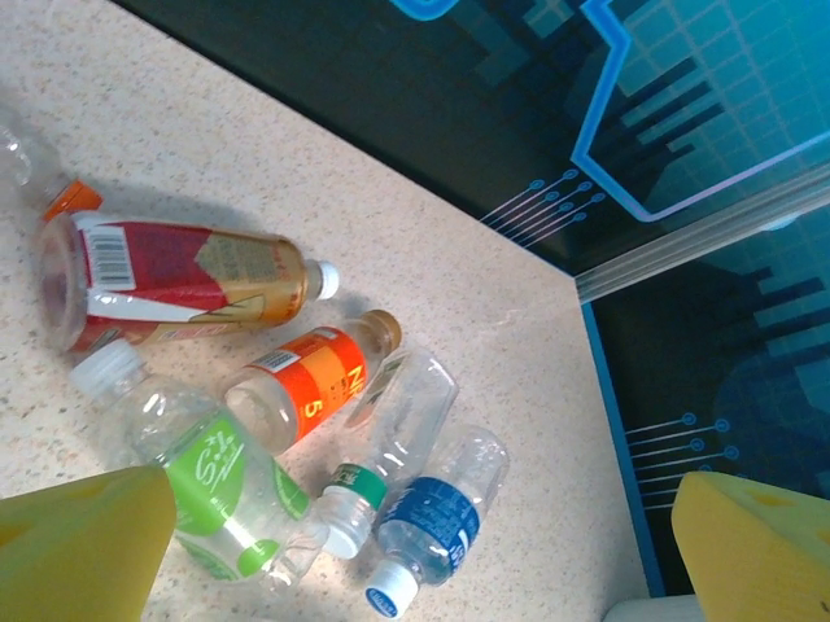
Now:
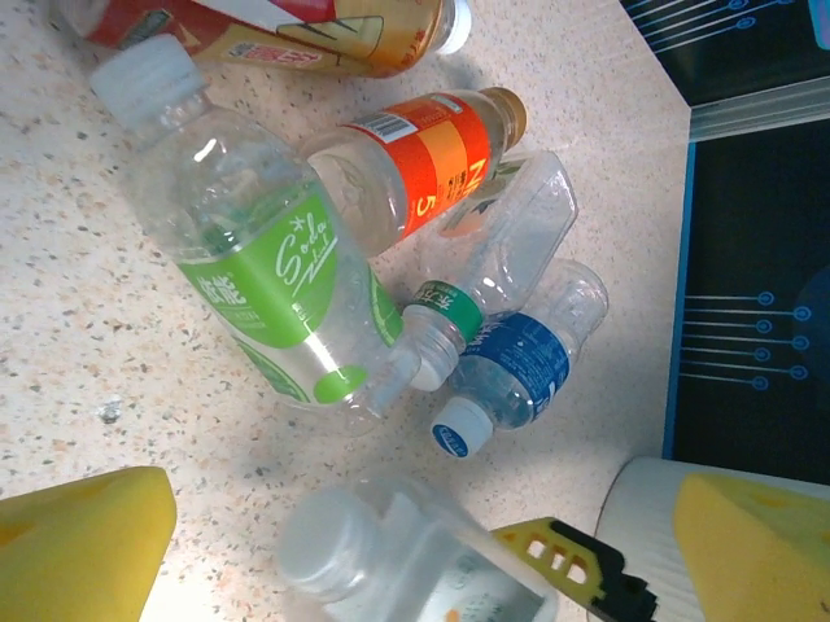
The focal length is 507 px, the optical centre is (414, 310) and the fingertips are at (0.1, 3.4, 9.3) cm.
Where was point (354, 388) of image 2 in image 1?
[269, 557]
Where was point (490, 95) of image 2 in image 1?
[367, 318]
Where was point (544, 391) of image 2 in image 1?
[454, 540]
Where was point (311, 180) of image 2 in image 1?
[219, 409]
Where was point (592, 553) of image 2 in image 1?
out of view
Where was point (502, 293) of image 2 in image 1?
[399, 463]
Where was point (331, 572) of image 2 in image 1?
out of view
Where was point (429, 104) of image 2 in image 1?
[311, 337]
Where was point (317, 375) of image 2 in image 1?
[237, 552]
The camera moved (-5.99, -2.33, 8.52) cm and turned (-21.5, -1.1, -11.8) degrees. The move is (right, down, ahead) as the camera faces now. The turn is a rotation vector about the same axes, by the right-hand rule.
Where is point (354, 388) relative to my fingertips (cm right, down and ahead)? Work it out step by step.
In image 1: (269, 557)
Lens distortion: small
Corrected for the turn = (269, 557) rotated by (21.5, 1.1, 11.8) degrees = (267, 321)
Disparity in x = 267 - 354 = -87 px
Pixels from centre = 267 - 414 = -147 px
Depth = (focal length * move right - pixels from centre * move ahead) / disparity = (507 * (-5.99) - (-147) * 8.52) / (-87) = (-3036.93 - (-1252.44)) / (-87) = -1784.49 / (-87) = 20.5 cm
Right of the camera = (x - centre x) * depth / focal length = (354 - 414) * 20.5 / 507 = -2.4 cm
Down from the camera = (y - centre y) * depth / focal length = (388 - 310) * 20.5 / 507 = 3.2 cm
Offset = (right, down, depth) - fingertips = (-2.4, 3.2, 20.5) - (0.1, 3.4, 9.3) = (-2.5, -0.2, 11.2) cm
Is that point where the fingertips would close? no
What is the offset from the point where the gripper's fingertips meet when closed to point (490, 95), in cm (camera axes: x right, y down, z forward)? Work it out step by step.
In image 1: (367, 318)
Lens distortion: small
Corrected for the turn = (367, 318) rotated by (21.5, 1.1, 11.8) degrees = (394, 111)
Disparity in x = 394 - 490 = -96 px
Pixels from centre = 394 - 414 = -20 px
Depth = (focal length * move right - pixels from centre * move ahead) / disparity = (507 * (-5.99) - (-20) * 8.52) / (-96) = (-3036.93 - (-170.4)) / (-96) = -2866.53 / (-96) = 29.9 cm
Right of the camera = (x - centre x) * depth / focal length = (490 - 414) * 29.9 / 507 = 4.5 cm
Down from the camera = (y - centre y) * depth / focal length = (95 - 310) * 29.9 / 507 = -12.7 cm
Offset = (right, down, depth) - fingertips = (4.5, -12.7, 29.9) - (0.1, 3.4, 9.3) = (4.4, -16.1, 20.6) cm
Is that point where the fingertips would close? no
